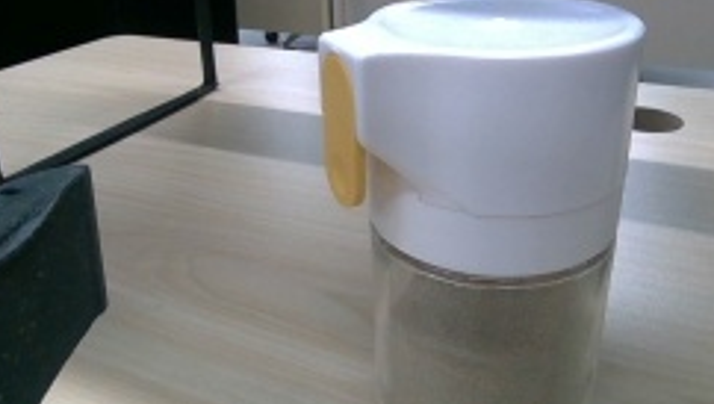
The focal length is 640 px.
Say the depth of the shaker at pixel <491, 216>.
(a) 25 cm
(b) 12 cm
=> b
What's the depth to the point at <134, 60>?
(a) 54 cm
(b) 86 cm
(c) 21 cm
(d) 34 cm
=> a
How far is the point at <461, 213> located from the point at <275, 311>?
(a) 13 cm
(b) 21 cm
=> a
